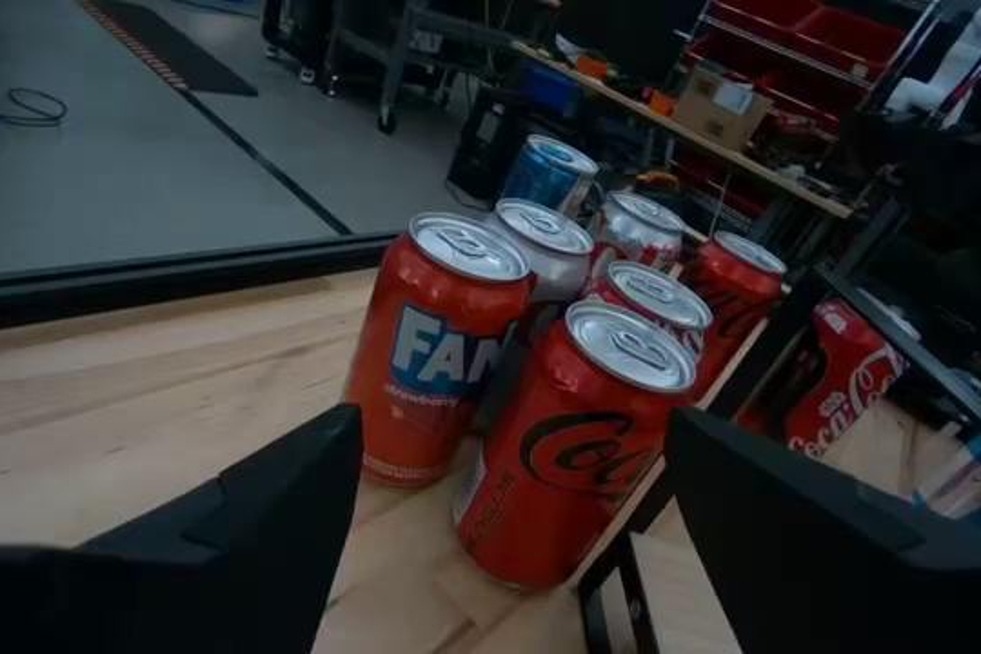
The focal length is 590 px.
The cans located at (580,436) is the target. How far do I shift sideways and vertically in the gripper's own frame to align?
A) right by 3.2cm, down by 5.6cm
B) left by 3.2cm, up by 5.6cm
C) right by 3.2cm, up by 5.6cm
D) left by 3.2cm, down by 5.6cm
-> A) right by 3.2cm, down by 5.6cm
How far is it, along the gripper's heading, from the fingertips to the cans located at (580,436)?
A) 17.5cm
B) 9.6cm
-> B) 9.6cm
